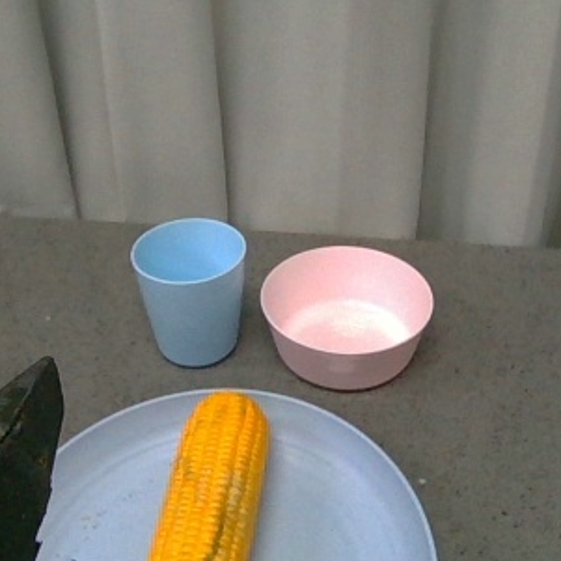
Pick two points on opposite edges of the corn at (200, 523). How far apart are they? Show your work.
Physical span ≈ 4.8 cm
Opposite edges: (161, 513), (255, 538)
Apparent span = √((255 - 161)² + (538 - 513)²) = 97 px
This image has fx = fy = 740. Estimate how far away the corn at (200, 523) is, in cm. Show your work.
Distance = focal length · physical span / apparent span = 740 · 4.8 / 97 = 36.6 cm
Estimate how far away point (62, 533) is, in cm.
39.4
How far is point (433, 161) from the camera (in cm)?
65.4
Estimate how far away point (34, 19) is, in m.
0.594
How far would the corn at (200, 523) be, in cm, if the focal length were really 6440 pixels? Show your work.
Distance = focal length · physical span / apparent span = 6440 · 4.8 / 97 = 318.7 cm
